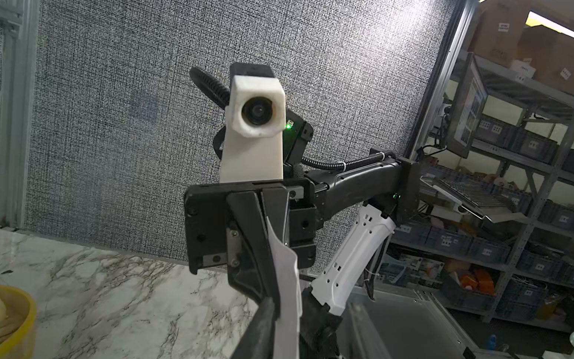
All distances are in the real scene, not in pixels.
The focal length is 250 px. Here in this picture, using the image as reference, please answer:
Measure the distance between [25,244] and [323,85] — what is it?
0.774 meters

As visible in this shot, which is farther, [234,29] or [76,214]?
[76,214]

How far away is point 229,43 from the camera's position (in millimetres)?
619

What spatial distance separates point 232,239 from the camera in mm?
168

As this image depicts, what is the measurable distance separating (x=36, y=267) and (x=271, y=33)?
70.1cm

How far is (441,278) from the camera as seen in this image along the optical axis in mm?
2208

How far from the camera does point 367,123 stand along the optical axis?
0.689m

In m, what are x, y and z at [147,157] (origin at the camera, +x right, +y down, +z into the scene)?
(-0.365, -0.055, 0.681)

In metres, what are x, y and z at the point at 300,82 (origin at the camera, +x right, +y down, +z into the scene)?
(0.039, -0.241, 0.650)

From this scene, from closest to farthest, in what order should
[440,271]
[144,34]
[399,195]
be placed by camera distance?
[399,195], [144,34], [440,271]

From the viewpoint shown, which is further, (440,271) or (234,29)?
(440,271)

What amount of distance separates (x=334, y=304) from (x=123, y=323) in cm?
39.3

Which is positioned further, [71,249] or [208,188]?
[71,249]

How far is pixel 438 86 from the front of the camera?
0.649 metres

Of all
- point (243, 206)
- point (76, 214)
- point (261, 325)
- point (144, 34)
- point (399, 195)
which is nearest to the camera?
point (261, 325)

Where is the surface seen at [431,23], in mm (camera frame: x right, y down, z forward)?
(392, -397, 628)

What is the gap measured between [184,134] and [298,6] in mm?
421

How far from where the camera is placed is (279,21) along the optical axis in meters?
0.609

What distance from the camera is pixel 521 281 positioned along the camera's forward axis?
210.4 centimetres

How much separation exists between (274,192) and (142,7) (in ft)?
2.158

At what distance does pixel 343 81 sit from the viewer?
2.149 feet

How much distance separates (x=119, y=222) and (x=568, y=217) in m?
3.166

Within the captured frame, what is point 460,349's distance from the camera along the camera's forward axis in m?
0.665
